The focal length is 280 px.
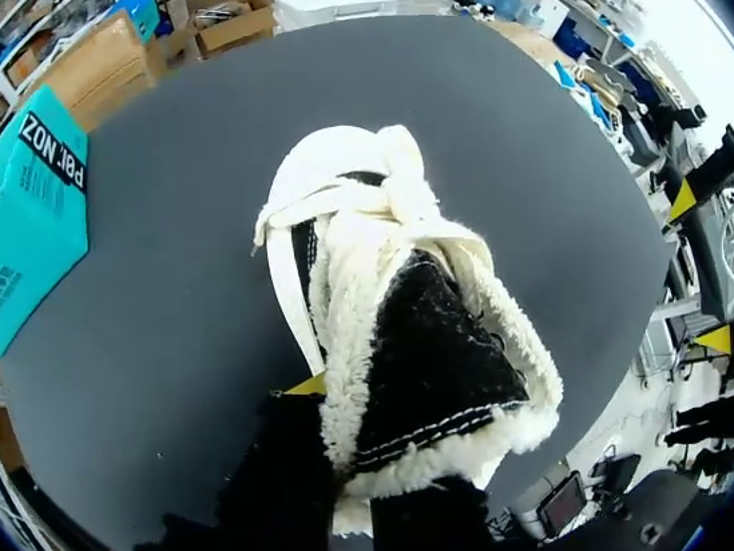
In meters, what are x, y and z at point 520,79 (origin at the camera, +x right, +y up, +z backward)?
(0.272, 0.333, -0.348)

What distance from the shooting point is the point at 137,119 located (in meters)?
0.252

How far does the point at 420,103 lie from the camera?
289mm

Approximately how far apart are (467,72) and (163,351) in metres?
0.511

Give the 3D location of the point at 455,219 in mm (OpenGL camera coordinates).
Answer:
(82, 51, -250)

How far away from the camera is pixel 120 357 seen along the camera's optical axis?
18.3cm

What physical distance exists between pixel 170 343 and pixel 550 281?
14.28 inches

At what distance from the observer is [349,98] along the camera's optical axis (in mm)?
280

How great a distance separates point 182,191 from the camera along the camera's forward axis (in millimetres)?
231

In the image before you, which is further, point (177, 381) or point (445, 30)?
point (445, 30)

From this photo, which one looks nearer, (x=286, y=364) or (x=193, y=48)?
(x=286, y=364)

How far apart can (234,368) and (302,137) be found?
0.745 ft

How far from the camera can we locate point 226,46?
1.037 metres

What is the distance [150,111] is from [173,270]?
0.858 feet

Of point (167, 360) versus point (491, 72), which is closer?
point (167, 360)

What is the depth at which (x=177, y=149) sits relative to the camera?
0.243m

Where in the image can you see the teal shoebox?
[16,218]

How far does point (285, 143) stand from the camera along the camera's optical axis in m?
0.254
